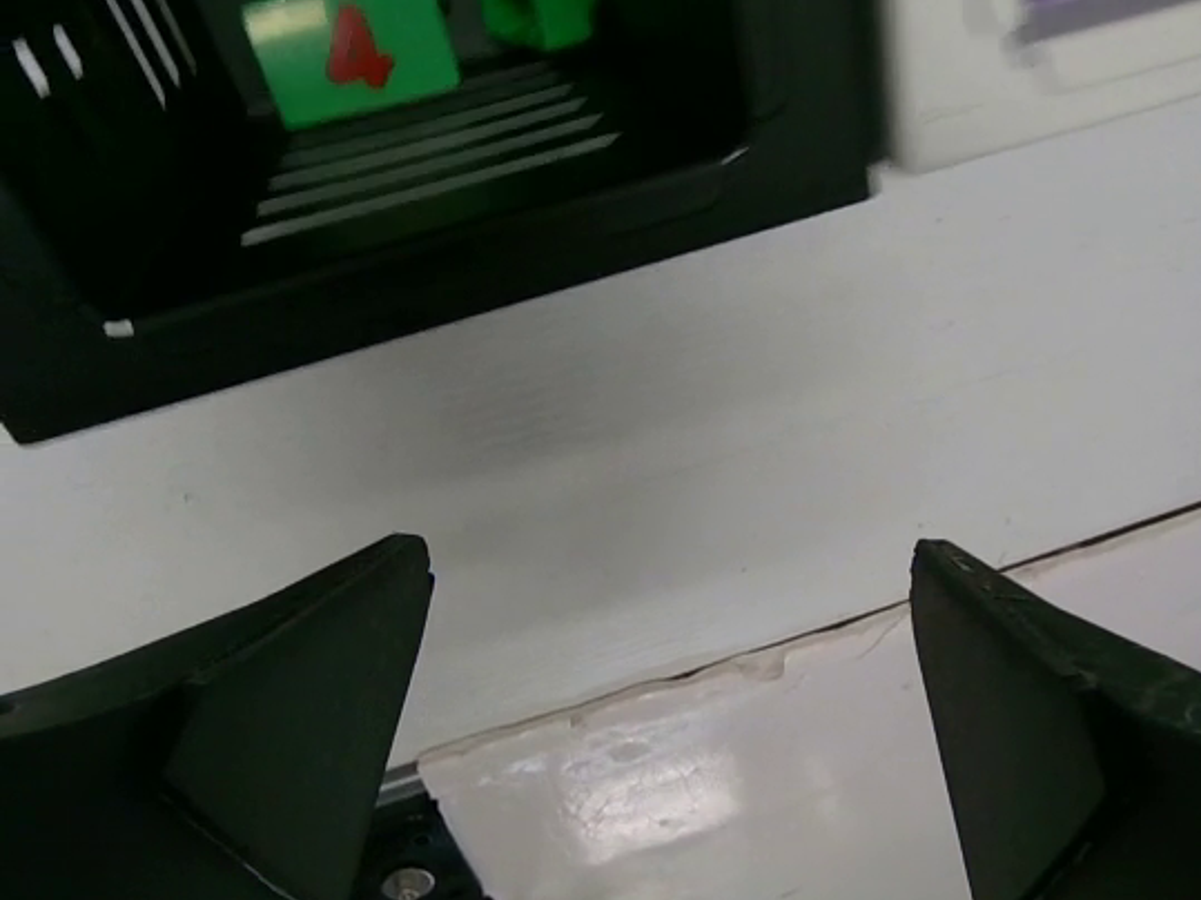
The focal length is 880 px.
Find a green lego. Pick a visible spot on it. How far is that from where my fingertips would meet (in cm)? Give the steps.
Where the fingertips would meet: pixel (664, 557), depth ~ 14.9 cm
Green lego: pixel (353, 47), depth ~ 14.9 cm
Ahead = object depth - fingertip depth = 14.9 - 14.9 = 0.0 cm
Right of the fingertips ~ -5.4 cm
Down from the fingertips ~ -8.7 cm
Straight-line distance = sqrt(ahead**2 + right**2 + down**2) = sqrt(0.0**2 + (-5.4)**2 + (-8.7)**2) = 10.2 cm
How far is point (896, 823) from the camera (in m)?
0.430
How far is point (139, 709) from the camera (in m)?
0.076
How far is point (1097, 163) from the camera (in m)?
0.266
